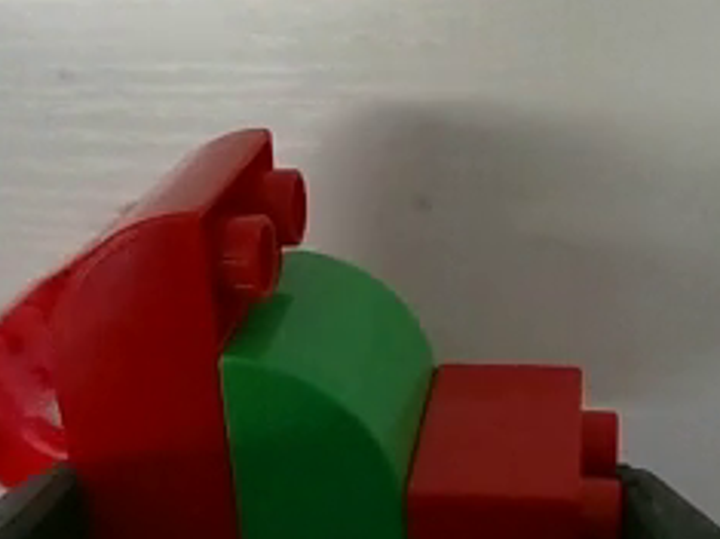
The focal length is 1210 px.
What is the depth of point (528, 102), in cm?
17.7
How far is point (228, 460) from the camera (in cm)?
13.0
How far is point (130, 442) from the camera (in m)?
0.13
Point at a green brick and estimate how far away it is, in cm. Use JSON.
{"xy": [326, 369], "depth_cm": 12.9}
